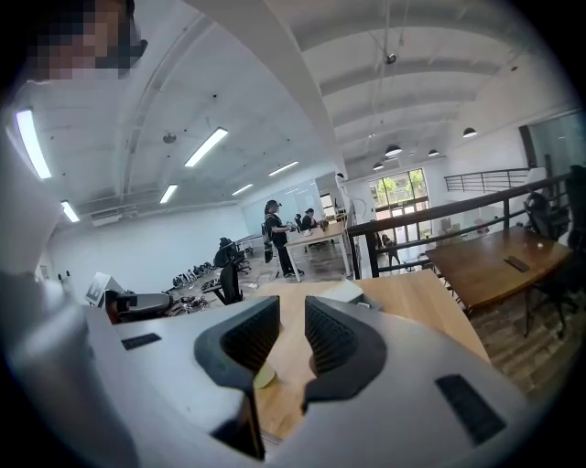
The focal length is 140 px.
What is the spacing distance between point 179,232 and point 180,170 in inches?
93.62

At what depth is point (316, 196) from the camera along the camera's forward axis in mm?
5309

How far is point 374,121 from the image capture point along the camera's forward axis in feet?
10.383

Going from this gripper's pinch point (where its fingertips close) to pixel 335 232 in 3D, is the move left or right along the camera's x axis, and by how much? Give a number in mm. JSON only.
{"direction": "right", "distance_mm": 648}

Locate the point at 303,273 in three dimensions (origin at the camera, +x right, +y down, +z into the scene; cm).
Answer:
(19.4, 85.9, 267.4)

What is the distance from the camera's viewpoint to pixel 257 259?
4.815m

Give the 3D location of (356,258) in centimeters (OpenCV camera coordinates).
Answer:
(51.4, 22.5, 105.9)

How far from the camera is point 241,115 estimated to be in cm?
239.1

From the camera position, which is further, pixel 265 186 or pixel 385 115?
pixel 265 186

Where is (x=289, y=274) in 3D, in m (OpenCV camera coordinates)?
(-0.085, 0.937, 2.855)

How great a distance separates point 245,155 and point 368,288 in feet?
16.323

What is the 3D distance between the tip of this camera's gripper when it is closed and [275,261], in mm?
3977

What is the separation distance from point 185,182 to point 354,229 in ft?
18.465

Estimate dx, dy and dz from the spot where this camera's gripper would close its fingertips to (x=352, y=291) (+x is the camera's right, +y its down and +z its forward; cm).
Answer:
(28.2, 23.2, 48.5)

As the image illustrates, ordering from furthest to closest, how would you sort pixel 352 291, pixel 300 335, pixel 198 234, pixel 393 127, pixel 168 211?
pixel 198 234 > pixel 168 211 > pixel 393 127 > pixel 352 291 > pixel 300 335

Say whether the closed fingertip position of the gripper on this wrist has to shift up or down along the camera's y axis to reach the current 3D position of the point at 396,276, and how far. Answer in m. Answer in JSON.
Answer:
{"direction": "down", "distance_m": 0.207}

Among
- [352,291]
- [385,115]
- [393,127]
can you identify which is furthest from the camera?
[393,127]

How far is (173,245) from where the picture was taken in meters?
4.112

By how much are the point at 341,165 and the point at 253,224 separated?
4398 mm

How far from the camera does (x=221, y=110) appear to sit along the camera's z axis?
202.0cm

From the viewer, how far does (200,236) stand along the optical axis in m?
5.037

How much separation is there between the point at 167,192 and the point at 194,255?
281.7 cm

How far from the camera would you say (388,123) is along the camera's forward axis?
10.657 ft

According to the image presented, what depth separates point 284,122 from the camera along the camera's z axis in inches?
122.78

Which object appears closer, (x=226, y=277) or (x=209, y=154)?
(x=226, y=277)

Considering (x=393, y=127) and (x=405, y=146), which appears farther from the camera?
(x=405, y=146)

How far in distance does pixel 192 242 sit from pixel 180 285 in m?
1.733
